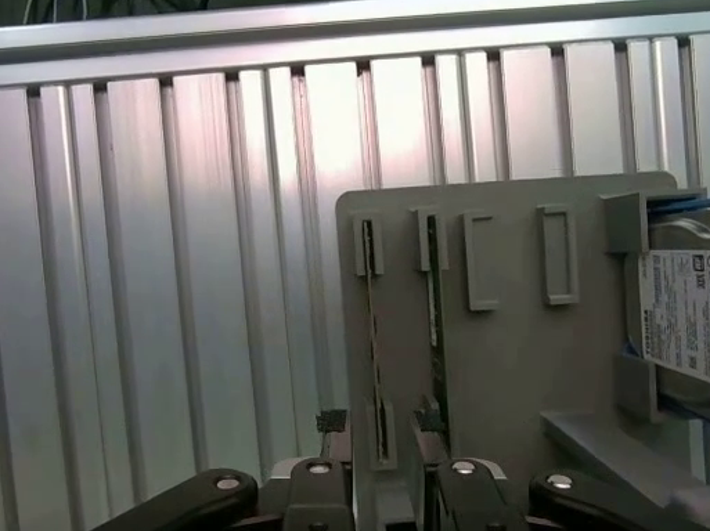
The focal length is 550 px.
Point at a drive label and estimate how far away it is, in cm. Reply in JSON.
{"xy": [688, 289], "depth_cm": 26.0}
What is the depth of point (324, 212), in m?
0.328
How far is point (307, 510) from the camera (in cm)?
9.0
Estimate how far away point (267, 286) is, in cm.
32.8
